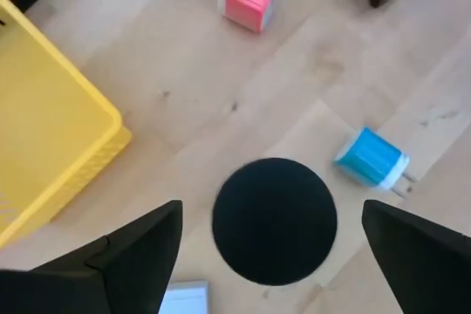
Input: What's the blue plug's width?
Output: Probably around 3.6 centimetres.
